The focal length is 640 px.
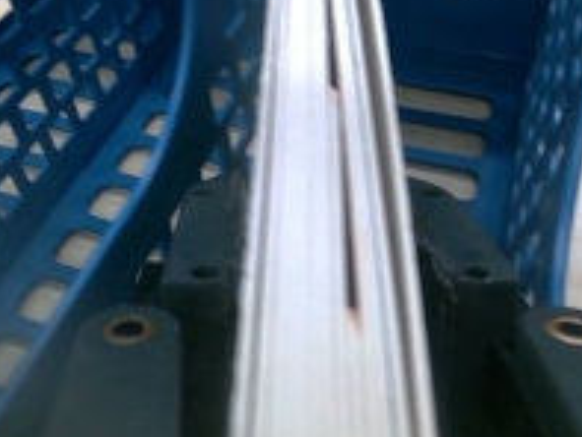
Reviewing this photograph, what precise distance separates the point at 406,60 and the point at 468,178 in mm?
69

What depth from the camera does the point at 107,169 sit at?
0.863 ft

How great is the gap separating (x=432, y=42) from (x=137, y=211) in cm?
19.5

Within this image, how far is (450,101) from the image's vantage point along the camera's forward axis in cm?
28.3

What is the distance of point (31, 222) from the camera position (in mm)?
236

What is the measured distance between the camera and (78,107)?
267 millimetres

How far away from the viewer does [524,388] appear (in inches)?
2.77

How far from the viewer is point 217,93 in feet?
0.535

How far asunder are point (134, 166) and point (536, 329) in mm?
219

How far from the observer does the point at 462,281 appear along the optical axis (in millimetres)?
76

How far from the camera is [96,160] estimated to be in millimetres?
266

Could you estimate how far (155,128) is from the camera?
0.284 m

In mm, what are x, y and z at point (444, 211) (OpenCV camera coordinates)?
(22, -1, 93)

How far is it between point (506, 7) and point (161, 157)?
0.605ft

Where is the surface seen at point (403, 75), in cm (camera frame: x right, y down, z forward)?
(5.0, -6.5, 28.9)

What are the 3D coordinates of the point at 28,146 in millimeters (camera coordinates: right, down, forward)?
(-94, -26, 223)

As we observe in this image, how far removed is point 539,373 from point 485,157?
0.669ft
